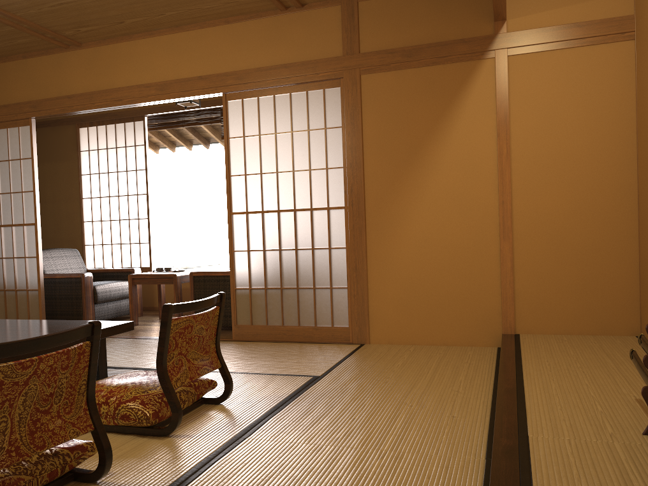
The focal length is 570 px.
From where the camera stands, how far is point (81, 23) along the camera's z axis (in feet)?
14.4

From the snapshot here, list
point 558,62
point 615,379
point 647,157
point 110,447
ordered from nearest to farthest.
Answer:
point 110,447 < point 615,379 < point 647,157 < point 558,62

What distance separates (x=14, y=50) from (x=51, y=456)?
169 inches

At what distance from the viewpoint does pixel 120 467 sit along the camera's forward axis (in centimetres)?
200

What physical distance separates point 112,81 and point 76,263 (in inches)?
88.6

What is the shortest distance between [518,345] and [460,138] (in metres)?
1.43

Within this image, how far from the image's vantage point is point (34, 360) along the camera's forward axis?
1623 millimetres

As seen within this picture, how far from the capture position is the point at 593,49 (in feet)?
11.8

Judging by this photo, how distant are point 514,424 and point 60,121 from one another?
6.67 metres

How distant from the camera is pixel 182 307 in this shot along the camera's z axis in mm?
2359

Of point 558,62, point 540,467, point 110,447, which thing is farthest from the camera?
point 558,62

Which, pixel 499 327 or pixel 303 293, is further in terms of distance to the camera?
pixel 303 293

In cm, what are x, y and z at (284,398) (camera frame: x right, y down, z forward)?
(-19, 77, 279)

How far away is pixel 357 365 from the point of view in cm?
343

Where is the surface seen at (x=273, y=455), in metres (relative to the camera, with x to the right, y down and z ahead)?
(-0.19, 0.78, 2.06)

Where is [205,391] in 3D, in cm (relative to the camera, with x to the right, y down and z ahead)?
(-57, 72, 272)

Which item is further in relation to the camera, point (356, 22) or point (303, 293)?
point (303, 293)

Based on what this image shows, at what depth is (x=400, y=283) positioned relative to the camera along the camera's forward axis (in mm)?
4015

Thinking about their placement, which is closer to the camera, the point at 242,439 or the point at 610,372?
the point at 242,439

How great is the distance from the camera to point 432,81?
154 inches

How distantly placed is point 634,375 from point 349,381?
1.39 metres

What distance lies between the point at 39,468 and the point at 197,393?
0.93 m

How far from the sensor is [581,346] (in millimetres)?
3320
